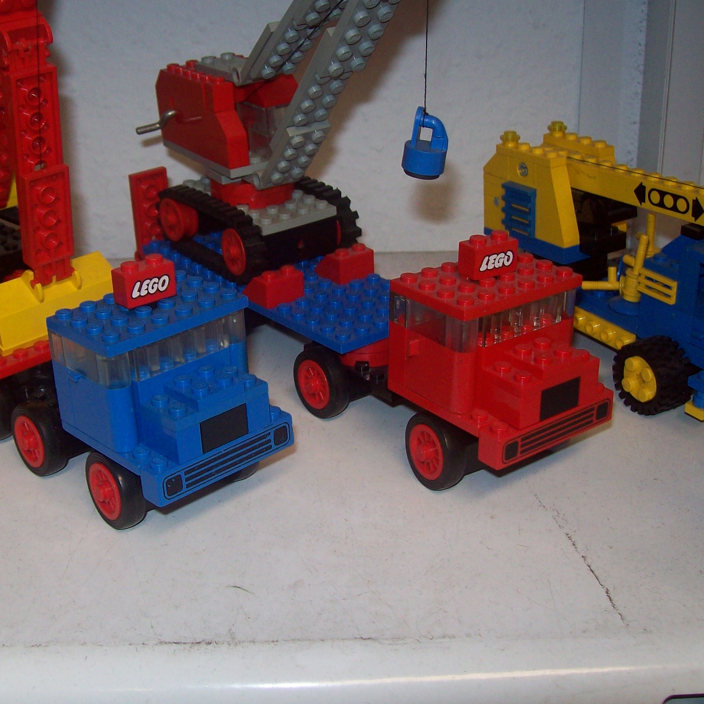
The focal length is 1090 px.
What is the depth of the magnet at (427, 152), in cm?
30.7
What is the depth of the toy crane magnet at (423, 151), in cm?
30.7
